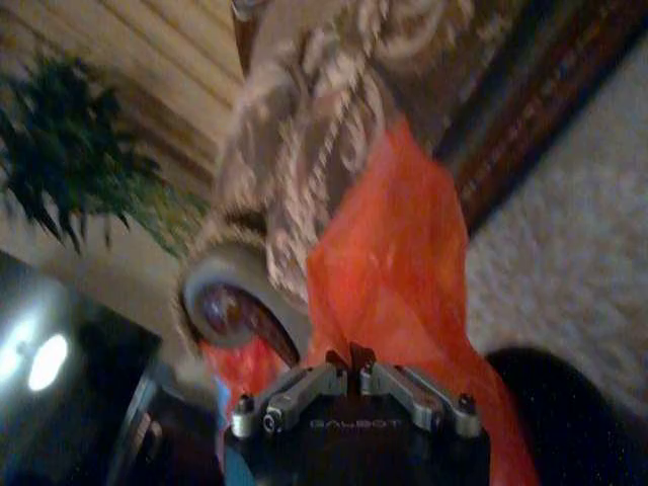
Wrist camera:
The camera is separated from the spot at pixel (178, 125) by 230 cm.
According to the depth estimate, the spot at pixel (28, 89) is 175 cm from the camera.
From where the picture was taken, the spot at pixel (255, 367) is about 113 cm away.
